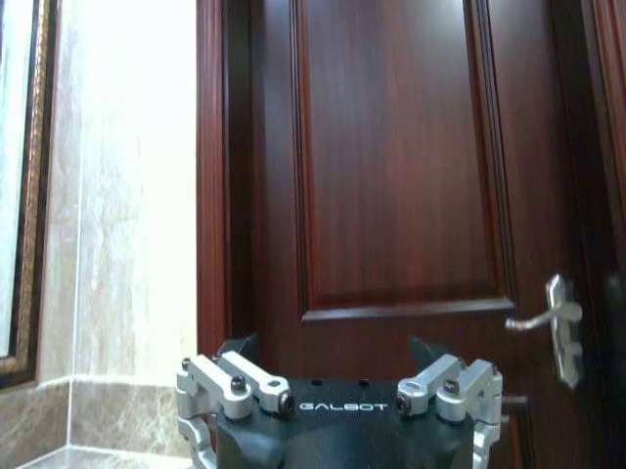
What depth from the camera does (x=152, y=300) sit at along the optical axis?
72.4 centimetres

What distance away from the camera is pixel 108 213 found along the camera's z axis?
796 mm

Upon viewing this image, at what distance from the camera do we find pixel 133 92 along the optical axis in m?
0.817

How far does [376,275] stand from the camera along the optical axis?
0.678 metres

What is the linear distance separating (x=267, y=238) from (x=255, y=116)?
9.47 inches

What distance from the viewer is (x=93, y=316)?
2.533 feet

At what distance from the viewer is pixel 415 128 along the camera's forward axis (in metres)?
0.682

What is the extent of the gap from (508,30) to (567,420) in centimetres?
56.6

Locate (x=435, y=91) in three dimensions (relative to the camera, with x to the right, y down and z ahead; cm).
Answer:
(25.2, -23.4, 67.6)

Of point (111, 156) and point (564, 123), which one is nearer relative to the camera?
point (564, 123)

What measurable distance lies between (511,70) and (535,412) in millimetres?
492

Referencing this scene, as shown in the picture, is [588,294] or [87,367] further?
[87,367]

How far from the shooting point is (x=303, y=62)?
0.781 meters

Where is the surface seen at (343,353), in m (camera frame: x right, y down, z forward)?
(0.056, 0.187, 0.683)

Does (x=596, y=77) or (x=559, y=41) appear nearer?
(x=596, y=77)

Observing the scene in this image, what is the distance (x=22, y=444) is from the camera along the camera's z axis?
654 millimetres

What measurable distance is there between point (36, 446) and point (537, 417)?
3.310 ft

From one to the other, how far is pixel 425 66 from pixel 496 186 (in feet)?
0.794

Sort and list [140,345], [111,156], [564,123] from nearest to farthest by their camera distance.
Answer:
1. [564,123]
2. [140,345]
3. [111,156]

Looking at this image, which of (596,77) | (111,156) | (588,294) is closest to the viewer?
(596,77)

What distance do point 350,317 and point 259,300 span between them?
220mm

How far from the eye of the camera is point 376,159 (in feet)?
2.302

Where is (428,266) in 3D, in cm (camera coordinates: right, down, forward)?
(22.7, 4.4, 64.7)
